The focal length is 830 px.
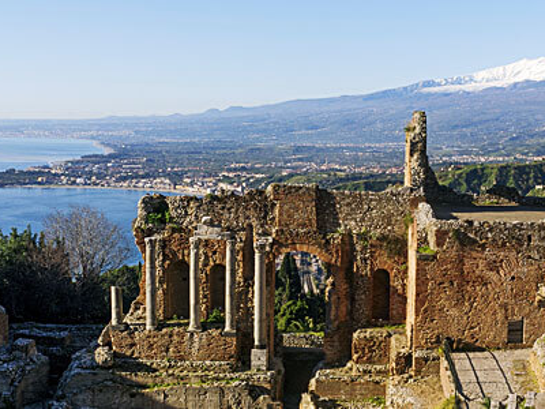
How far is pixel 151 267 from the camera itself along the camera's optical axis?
24643 millimetres

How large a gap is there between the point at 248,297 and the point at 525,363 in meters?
8.47

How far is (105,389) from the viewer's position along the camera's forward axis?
78.2 ft

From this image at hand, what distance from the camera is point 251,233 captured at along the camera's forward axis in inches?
976

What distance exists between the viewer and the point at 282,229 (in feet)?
80.7

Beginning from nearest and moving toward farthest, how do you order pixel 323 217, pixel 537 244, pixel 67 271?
pixel 537 244 < pixel 323 217 < pixel 67 271

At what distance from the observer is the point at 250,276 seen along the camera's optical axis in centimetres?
2463

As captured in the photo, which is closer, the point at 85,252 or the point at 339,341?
the point at 339,341

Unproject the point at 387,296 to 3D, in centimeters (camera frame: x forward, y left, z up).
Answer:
(2488, -349, -279)

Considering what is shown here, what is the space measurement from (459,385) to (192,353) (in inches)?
338

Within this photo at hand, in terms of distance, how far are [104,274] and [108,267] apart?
5640mm

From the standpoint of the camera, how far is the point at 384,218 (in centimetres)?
2433

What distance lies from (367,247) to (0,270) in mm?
16737

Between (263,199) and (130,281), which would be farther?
(130,281)

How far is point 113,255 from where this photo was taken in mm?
42790

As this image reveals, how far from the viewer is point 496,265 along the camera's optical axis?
21.1 meters

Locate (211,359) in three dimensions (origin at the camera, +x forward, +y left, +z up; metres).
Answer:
(24.17, 1.73, -4.46)

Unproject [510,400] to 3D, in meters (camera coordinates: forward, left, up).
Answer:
(15.83, -4.65, -3.84)

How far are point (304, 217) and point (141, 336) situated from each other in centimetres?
583

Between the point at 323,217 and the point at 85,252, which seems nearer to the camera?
the point at 323,217

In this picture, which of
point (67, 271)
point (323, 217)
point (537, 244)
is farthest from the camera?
point (67, 271)

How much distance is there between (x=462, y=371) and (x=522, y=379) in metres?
1.57

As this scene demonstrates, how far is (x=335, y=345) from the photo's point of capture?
80.4 feet
